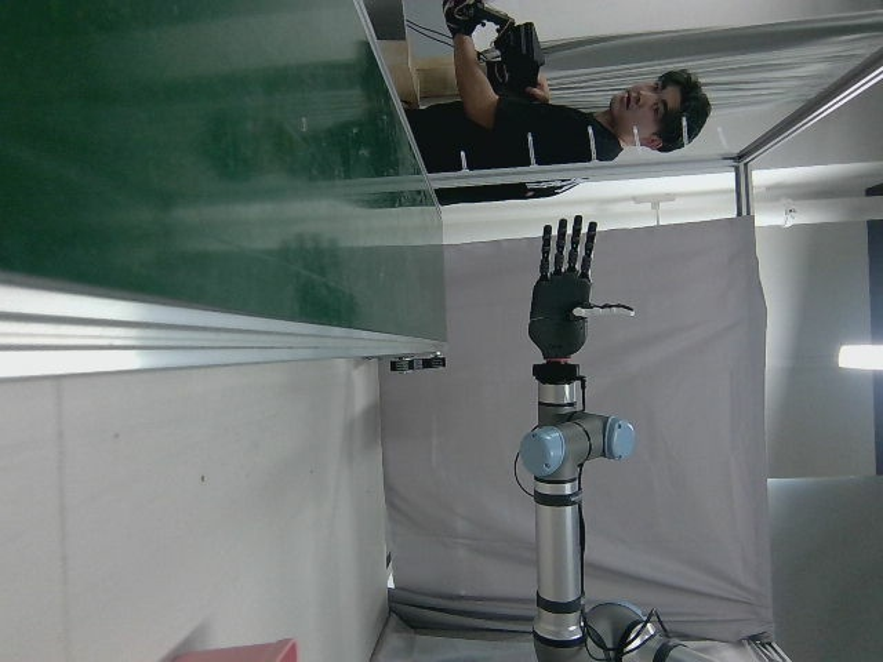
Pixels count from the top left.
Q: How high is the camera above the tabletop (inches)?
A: approximately 11.7 in
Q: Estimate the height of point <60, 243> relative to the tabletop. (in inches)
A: approximately 8.0 in
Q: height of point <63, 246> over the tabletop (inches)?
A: approximately 8.0 in
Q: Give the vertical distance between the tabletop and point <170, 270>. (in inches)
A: approximately 8.0 in
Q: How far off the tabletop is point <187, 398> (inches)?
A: approximately 0.0 in
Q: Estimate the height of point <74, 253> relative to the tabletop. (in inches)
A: approximately 8.0 in
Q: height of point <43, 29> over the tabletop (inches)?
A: approximately 8.1 in
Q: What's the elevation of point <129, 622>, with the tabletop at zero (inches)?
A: approximately 0.0 in
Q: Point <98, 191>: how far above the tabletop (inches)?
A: approximately 8.0 in
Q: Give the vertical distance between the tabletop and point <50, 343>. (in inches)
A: approximately 8.0 in
